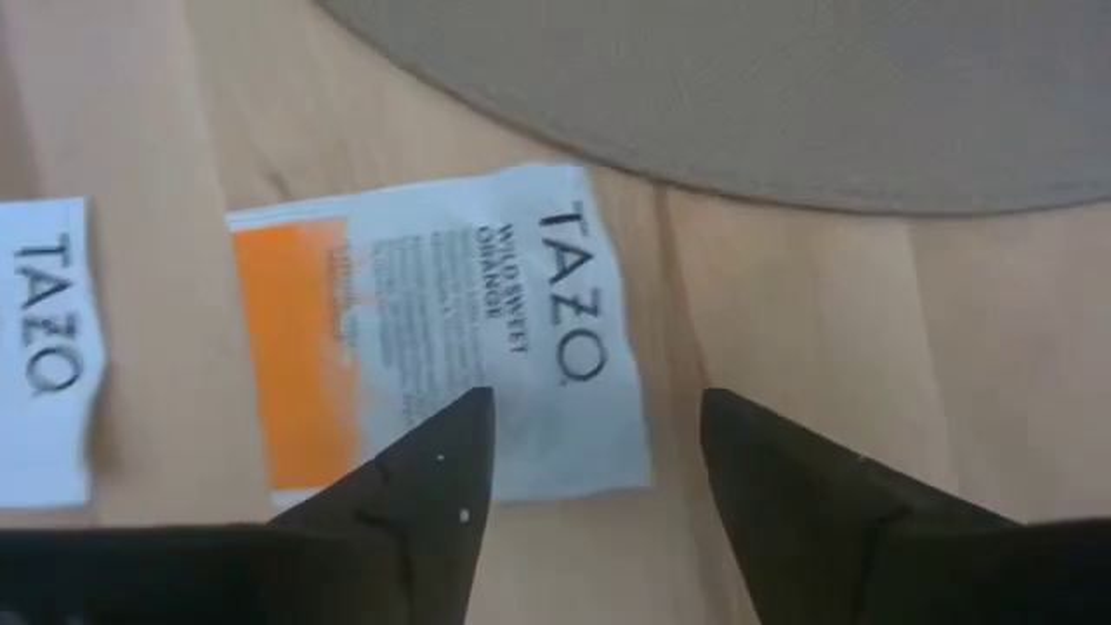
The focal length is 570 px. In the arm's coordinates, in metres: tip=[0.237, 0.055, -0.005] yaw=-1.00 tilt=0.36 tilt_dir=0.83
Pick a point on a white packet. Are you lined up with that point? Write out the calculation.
White packet: pixel (52, 344)
Spot straight below the gripper: (606, 407)
Error right in the picture ≈ -0.122 m
Error up in the picture ≈ 0.012 m
Picture right, in the arm's axes = (cos(yaw), sin(yaw)) = (cos(-1.00), sin(-1.00)) = (0.540, -0.841)
Picture up, in the arm's axes = (-sin(yaw), cos(yaw)) = (0.841, 0.540)
Move = error right · picture right + error up · picture up = -0.122 · (0.540, -0.841) + 0.012 · (0.841, 0.540) = (-0.056, 0.109) m
Target = tip + move = (0.237, 0.055) + (-0.056, 0.109) = (0.181, 0.164) m
Length of the move = √((-0.056)² + 0.109²) = 0.123 m
Lined up (within 0.02 m)? 0.123 ≥ 0.02, so no
